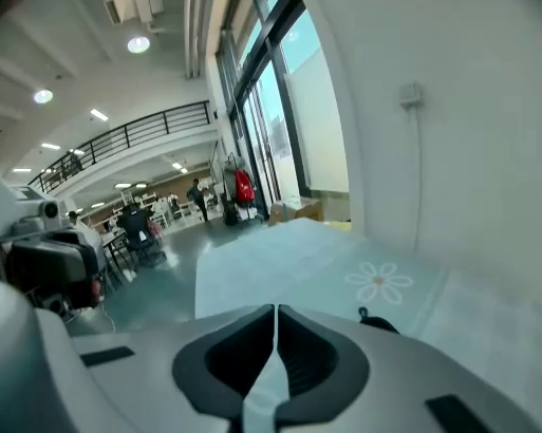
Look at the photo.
i need the depth for pixel (245, 137)
A rough figure will do. Reply in plain English.
I'd estimate 3.1 metres.
Tell me the distance between the camera and pixel (298, 198). A rough figure will do. Reply in plain English.
It's roughly 1.7 metres from the lens.
Tell me how far it is between pixel (352, 111) and pixel (283, 159). A rough figure will do. Reply in plain English.
About 1.6 metres.
What distance separates pixel (262, 177) from the camera? A rough figure will do. Reply in plain English.
Pixel (262, 177) sits about 3.1 metres away.
What distance separates pixel (283, 159) from the camera? A rough figure will do. Reply in plain English.
2.2 metres or so.
Distance, pixel (227, 130) to pixel (262, 177)? A rough figure will do. Reply in plain English.
~1.9 metres
Check whether the distance from the camera to pixel (411, 155) is below 1 metre. (Y/N)
Y.
Estimate the true distance between pixel (298, 198) and pixel (411, 155). A rough figure will do. Reply in plain English.
I'd say 1.2 metres.
